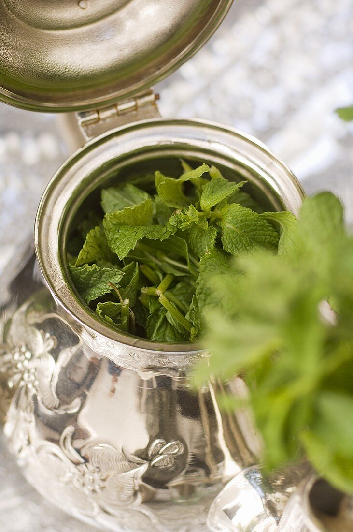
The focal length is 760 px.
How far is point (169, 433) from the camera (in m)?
0.210
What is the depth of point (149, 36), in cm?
24.8
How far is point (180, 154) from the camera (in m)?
0.237
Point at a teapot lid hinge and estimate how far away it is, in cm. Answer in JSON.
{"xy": [118, 114], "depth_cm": 25.4}
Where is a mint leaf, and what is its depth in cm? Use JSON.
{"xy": [132, 228], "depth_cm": 22.0}
